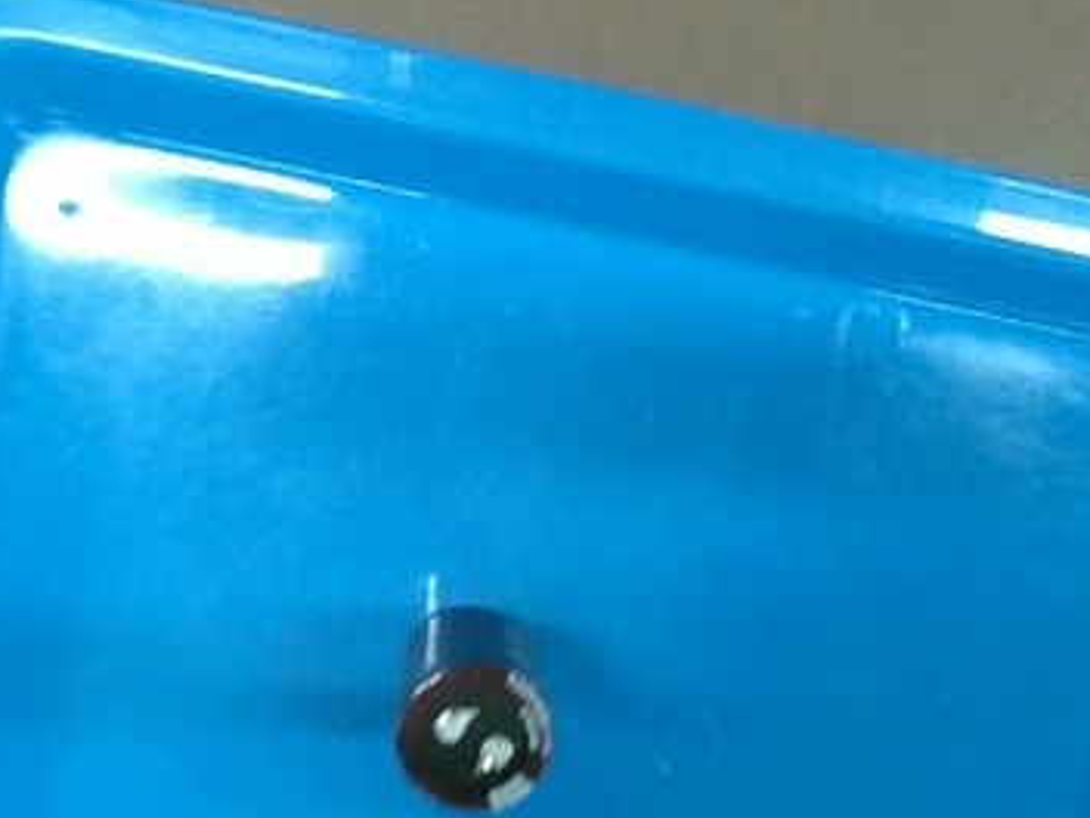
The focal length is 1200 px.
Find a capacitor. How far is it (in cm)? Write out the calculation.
Pixel: (475, 729)
Endpoints: (404, 709), (546, 709)
Size in pixels = 546 - 404 = 142 px
Real size ≈ 2.7 cm
Depth = focal length × real size / size in pixels = 1200 × 2.7 / 142 = 22.8 cm
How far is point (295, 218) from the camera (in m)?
0.255
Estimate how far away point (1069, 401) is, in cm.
26.3
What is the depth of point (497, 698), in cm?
22.7
